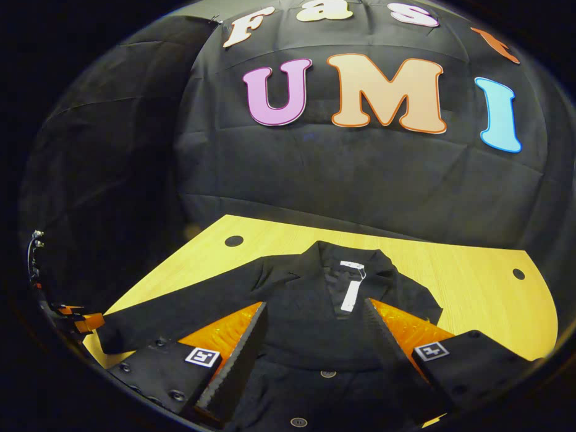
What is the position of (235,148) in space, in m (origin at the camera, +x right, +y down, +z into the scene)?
(-0.229, -0.331, 0.810)

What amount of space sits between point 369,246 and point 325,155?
379mm

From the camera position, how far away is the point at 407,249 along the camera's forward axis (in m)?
0.463

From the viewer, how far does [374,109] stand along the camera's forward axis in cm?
51.5

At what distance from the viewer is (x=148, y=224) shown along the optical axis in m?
0.831

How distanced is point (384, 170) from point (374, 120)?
188 millimetres

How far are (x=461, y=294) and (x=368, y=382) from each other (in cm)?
29.6

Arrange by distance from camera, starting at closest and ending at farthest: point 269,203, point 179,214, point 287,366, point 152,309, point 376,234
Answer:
point 287,366 < point 152,309 < point 376,234 < point 269,203 < point 179,214

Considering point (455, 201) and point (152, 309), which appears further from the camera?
point (455, 201)

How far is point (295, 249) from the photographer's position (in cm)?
50.4

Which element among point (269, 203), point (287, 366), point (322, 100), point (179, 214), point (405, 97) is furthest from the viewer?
point (179, 214)

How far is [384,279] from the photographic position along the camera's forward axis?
34.5 centimetres

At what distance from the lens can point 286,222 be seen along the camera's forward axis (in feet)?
2.784

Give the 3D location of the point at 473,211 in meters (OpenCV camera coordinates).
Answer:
(0.582, -0.036, 0.451)

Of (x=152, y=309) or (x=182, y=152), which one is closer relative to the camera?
(x=152, y=309)

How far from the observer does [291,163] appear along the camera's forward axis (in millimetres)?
737

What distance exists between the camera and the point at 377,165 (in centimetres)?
58.8

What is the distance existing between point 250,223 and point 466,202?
709mm

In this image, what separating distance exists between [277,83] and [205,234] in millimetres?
657

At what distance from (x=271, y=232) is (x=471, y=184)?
65.4 centimetres

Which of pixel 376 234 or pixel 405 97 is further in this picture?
pixel 376 234

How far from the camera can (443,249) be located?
44.0 centimetres

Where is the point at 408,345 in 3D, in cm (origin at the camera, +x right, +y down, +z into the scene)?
(5.7, 7.0, 6.6)
